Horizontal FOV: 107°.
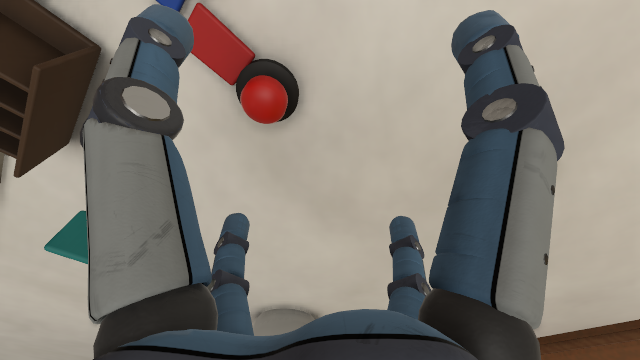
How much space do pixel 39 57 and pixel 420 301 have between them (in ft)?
1.314

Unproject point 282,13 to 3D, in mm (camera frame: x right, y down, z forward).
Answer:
(-39, -172, 246)

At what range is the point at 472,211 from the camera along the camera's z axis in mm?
49

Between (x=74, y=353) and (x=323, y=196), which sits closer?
(x=323, y=196)

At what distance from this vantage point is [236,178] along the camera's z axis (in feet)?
1.307

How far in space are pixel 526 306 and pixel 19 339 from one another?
5.945 feet

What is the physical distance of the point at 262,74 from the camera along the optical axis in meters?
0.275

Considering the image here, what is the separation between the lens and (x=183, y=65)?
0.921ft

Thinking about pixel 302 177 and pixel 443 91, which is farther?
pixel 302 177

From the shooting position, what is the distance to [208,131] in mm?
339

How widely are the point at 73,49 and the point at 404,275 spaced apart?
39.2cm

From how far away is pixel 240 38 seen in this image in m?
0.261

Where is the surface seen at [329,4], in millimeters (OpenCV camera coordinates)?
(10, -177, 240)

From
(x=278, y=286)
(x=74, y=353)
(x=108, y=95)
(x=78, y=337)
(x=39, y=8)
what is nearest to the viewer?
(x=108, y=95)

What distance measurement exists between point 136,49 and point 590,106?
0.470m

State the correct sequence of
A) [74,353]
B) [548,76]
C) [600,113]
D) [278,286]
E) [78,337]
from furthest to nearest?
[74,353], [78,337], [278,286], [600,113], [548,76]

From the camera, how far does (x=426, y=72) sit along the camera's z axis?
282 millimetres

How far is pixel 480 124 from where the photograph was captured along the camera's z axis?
0.060 meters

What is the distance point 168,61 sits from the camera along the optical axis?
0.074 m

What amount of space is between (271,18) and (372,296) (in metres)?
0.711

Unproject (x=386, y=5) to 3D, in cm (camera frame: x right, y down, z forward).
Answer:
(6.7, -17.6, 24.0)

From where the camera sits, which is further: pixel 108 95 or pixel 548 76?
pixel 548 76

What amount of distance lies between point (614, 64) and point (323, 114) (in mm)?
339
